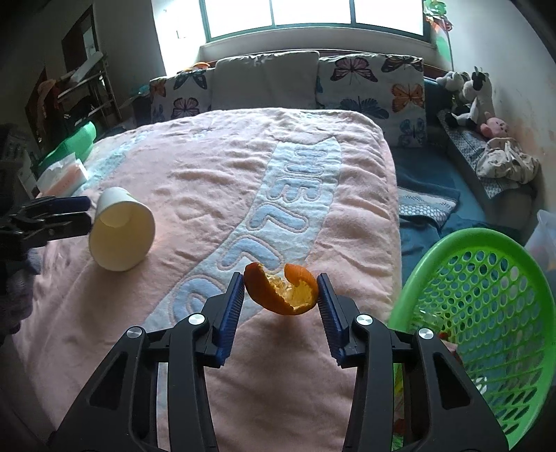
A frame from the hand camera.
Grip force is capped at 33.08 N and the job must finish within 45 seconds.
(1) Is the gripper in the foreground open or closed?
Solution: It's partly closed, with its fingertips around a small orange-brown object.
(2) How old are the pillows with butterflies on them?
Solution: I can't tell their age from the photo.
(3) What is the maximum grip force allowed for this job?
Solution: The maximum grip force is 33.08 N.
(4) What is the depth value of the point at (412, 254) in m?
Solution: approximately 0.484 metres
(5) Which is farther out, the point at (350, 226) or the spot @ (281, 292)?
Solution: the point at (350, 226)
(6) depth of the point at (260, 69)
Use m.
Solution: approximately 0.869 metres
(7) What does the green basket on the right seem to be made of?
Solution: Plastic
